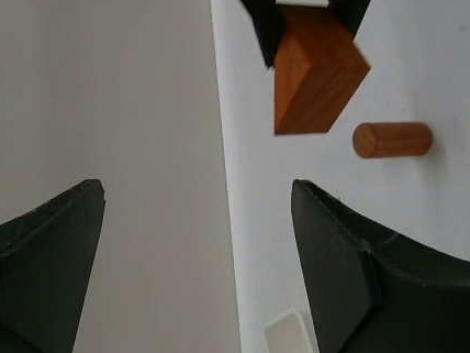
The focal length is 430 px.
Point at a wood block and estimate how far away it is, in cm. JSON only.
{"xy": [321, 65], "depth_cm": 16.6}
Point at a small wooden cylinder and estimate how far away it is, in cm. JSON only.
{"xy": [377, 140], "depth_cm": 32.7}
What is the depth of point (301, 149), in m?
0.520
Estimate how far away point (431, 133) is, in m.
0.348
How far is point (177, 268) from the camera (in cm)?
66.1
